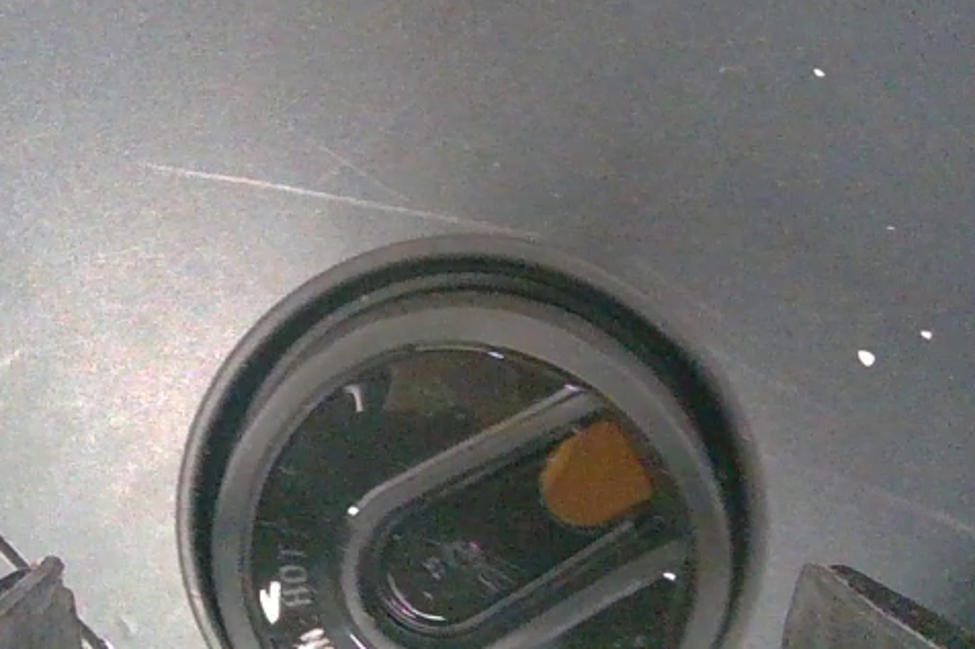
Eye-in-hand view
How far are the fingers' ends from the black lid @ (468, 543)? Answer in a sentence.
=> Right now, the black lid @ (468, 543) is 1.6 cm from the gripper tips.
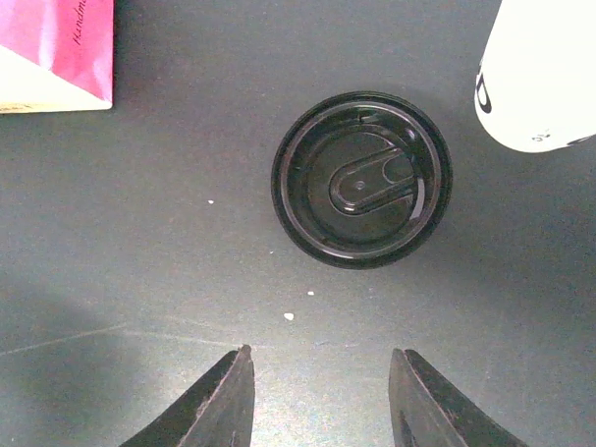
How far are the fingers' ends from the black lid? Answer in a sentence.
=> Right now, the black lid is 12.9 cm from the gripper tips.
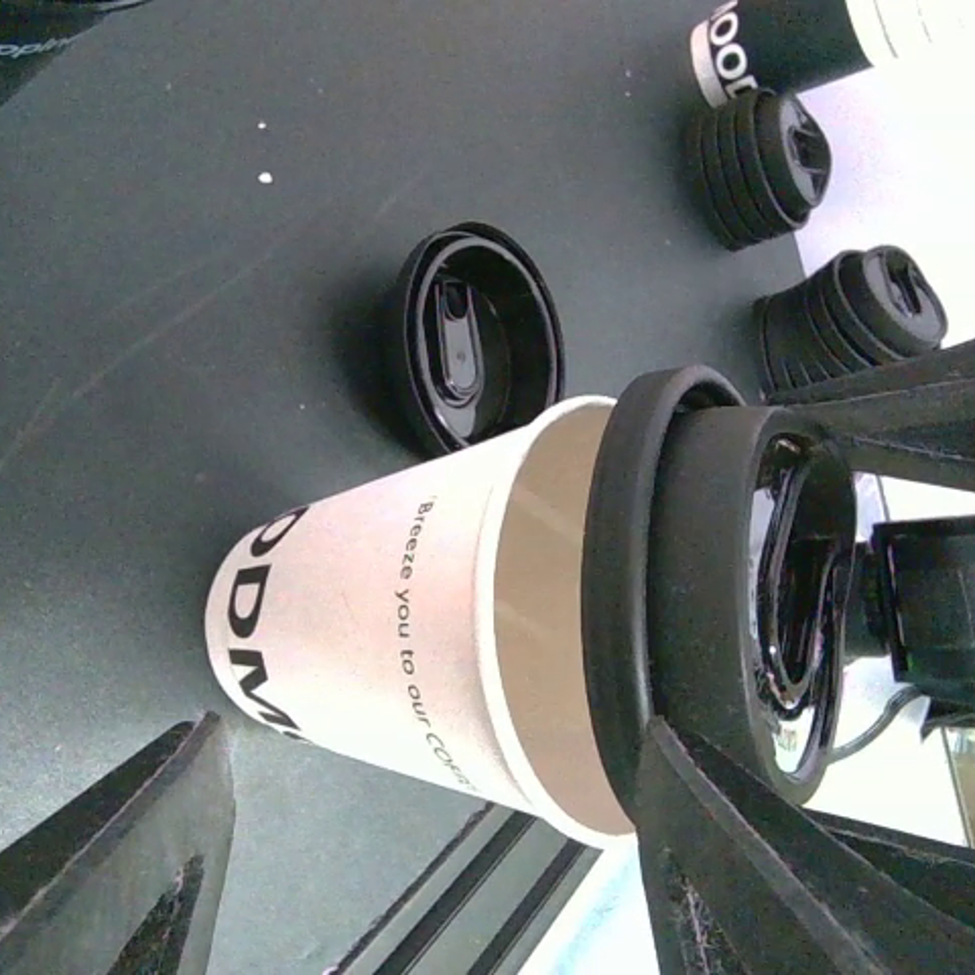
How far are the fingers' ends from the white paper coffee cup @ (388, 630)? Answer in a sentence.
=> Right now, the white paper coffee cup @ (388, 630) is 5.5 cm from the gripper tips.
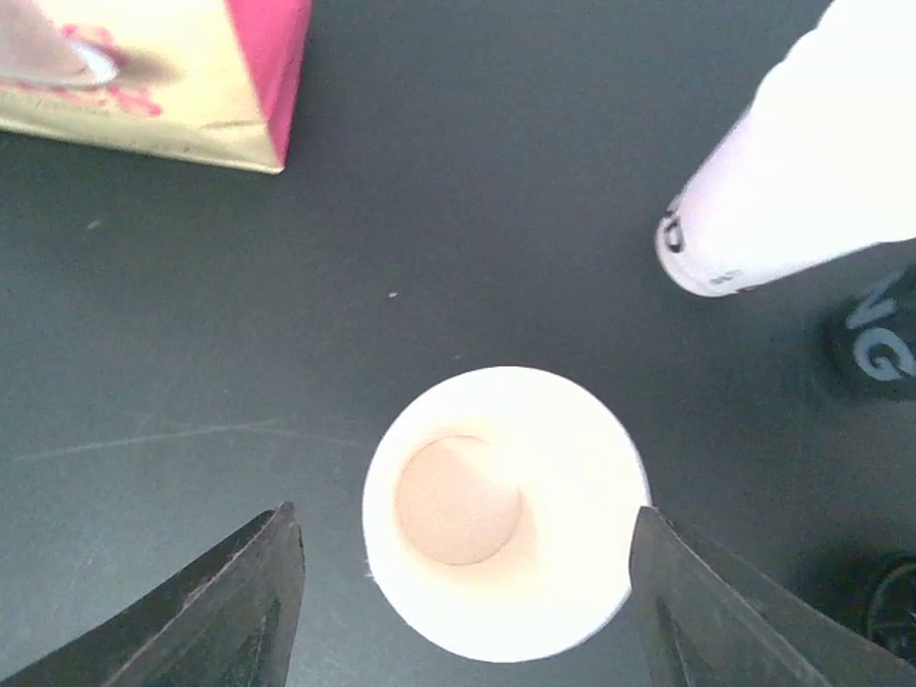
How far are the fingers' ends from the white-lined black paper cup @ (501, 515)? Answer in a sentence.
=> Right now, the white-lined black paper cup @ (501, 515) is 18.3 cm from the gripper tips.
